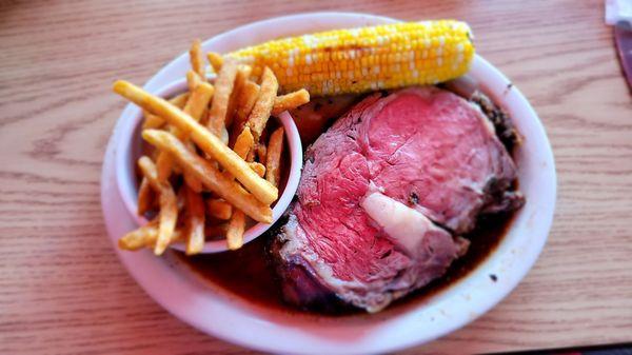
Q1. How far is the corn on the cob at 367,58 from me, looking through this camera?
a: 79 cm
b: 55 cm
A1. b

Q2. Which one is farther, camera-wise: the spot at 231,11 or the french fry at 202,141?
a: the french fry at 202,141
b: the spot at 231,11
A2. b

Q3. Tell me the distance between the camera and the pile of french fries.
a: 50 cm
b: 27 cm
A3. a

